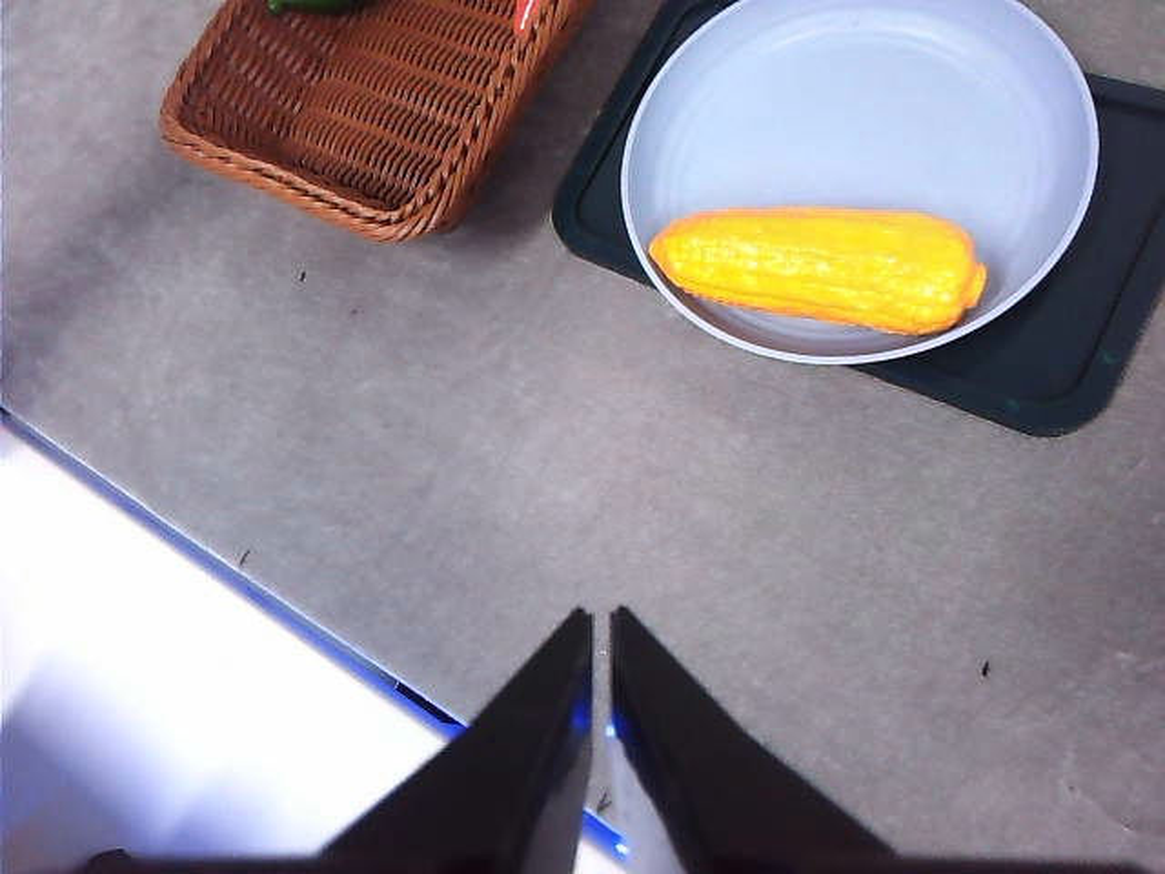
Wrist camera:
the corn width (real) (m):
0.045
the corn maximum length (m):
0.136
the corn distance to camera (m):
0.320
